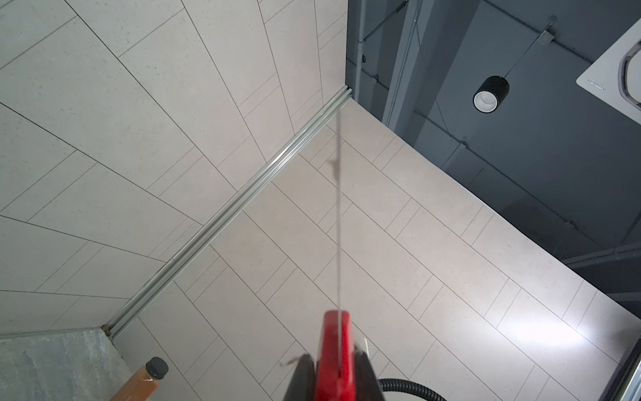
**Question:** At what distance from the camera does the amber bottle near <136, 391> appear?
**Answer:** roughly 20.8 in

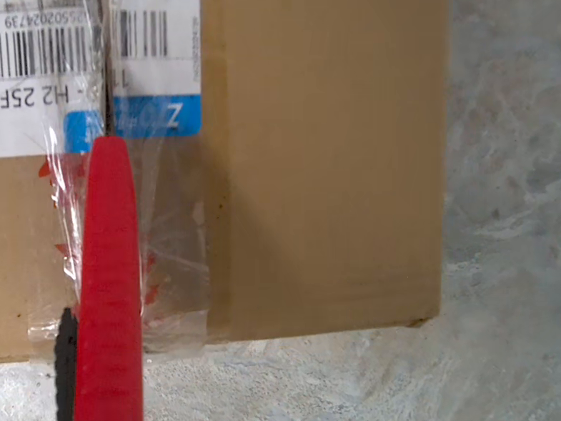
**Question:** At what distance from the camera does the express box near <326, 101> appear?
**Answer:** roughly 6.3 in

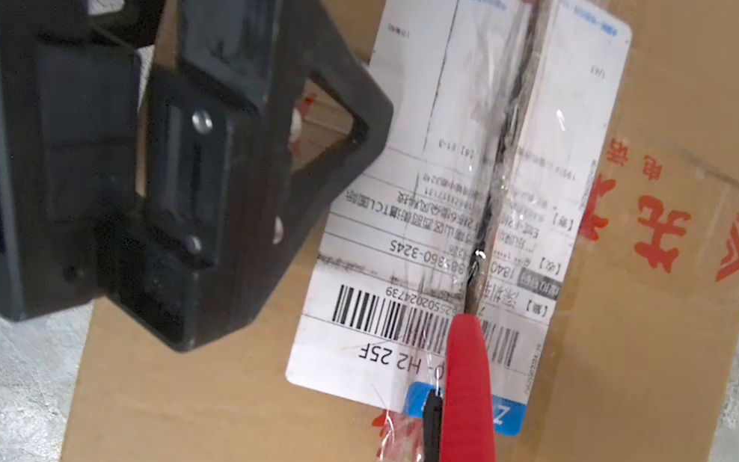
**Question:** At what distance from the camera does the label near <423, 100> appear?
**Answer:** roughly 6.6 in

